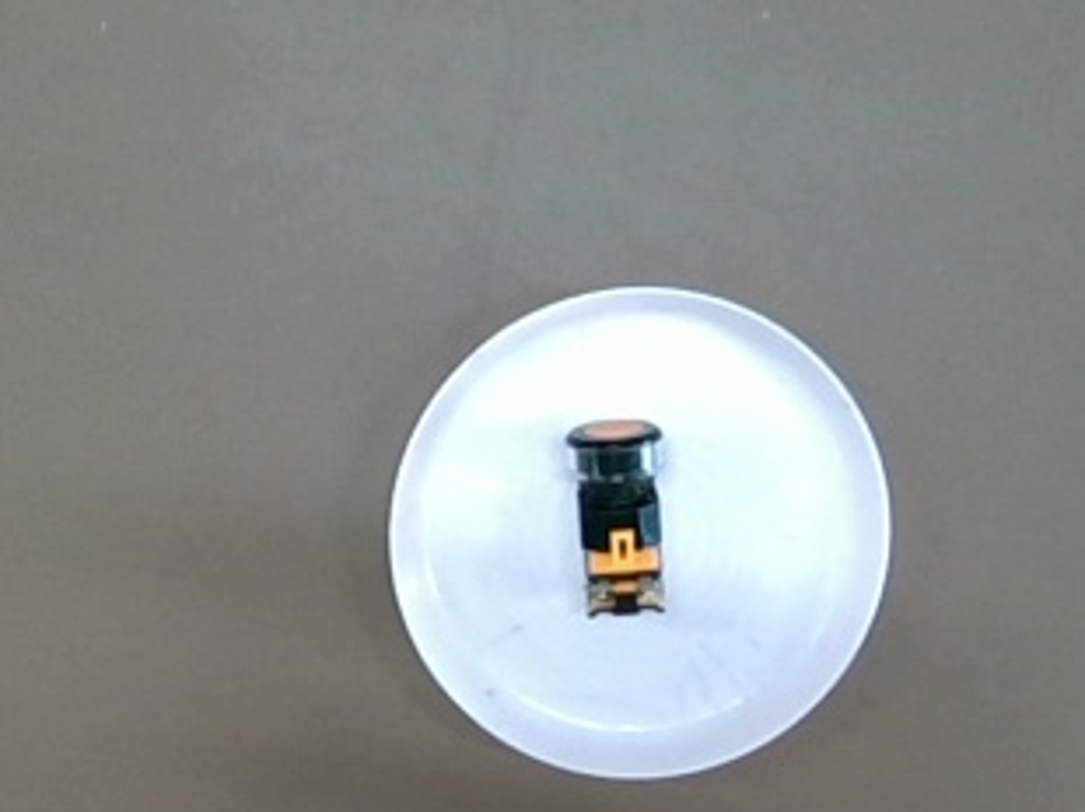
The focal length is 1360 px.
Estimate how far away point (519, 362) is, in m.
0.50
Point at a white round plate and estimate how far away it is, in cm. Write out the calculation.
Pixel: (775, 481)
Endpoints: (464, 709), (816, 358)
Size in pixels = √((816 - 464)² + (709 - 358)²) = 497 px
Physical size ≈ 18.5 cm
Depth = focal length · physical size / size in pixels = 1360 · 18.5 / 497 = 50.6 cm
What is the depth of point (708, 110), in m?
0.49
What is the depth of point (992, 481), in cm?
50.6
